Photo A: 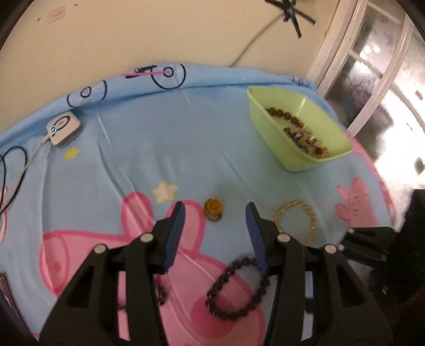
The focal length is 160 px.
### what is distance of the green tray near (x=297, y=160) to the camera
18.2 centimeters

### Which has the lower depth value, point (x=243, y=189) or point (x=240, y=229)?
point (x=240, y=229)

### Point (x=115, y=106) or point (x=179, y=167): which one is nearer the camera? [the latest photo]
point (x=179, y=167)

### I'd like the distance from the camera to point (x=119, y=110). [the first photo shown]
22.8 centimeters

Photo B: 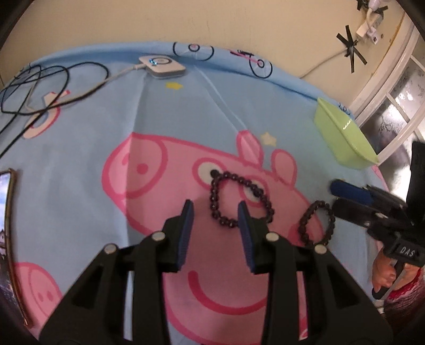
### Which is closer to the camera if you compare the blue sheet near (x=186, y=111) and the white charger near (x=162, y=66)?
the blue sheet

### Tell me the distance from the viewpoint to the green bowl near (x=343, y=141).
21.8 centimeters

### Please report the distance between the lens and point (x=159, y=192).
12.5 centimeters

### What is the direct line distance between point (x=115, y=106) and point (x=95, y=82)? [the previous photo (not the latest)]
6.8 centimeters

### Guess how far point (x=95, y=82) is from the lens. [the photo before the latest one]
20.7 centimeters

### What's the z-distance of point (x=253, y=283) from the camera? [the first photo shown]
12.8 centimeters

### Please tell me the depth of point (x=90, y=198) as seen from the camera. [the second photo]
10.1 centimeters

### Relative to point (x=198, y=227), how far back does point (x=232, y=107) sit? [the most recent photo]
10.3 centimeters

